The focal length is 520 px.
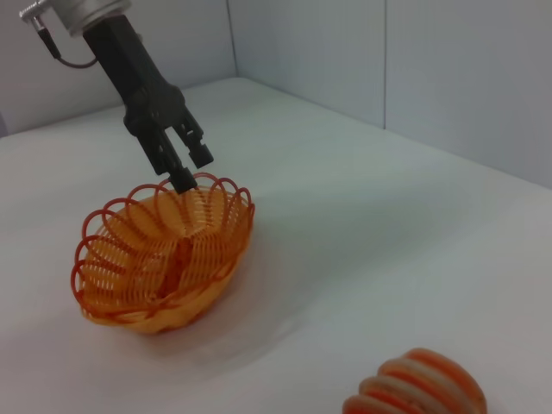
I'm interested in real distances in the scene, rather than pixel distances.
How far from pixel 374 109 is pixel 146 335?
411 mm

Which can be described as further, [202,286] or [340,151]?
[340,151]

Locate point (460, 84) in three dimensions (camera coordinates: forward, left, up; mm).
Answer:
(527, -178, 124)

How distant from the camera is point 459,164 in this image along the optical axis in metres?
0.543

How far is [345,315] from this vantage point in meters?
0.364

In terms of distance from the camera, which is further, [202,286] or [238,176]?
[238,176]

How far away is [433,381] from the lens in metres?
0.257

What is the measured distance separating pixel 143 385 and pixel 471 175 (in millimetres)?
362

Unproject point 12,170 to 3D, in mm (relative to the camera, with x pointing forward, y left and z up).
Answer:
(659, 336, 47)

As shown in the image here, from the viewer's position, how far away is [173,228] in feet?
1.496

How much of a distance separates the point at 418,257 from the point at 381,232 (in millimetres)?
46

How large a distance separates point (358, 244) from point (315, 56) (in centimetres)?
36.8

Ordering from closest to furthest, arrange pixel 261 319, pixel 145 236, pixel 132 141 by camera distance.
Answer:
pixel 261 319
pixel 145 236
pixel 132 141

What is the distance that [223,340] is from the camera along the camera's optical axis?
0.355 m

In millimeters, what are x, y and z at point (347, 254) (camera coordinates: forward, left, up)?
(426, -53, -38)

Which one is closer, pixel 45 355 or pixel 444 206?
pixel 45 355

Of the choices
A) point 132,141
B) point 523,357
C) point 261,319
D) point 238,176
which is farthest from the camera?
point 132,141

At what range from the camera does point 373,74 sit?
24.84 inches

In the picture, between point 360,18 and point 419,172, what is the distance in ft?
0.682

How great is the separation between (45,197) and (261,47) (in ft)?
1.363

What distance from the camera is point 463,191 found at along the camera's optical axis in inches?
19.42

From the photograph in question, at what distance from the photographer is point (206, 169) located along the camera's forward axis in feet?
1.968

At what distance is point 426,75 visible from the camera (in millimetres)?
560
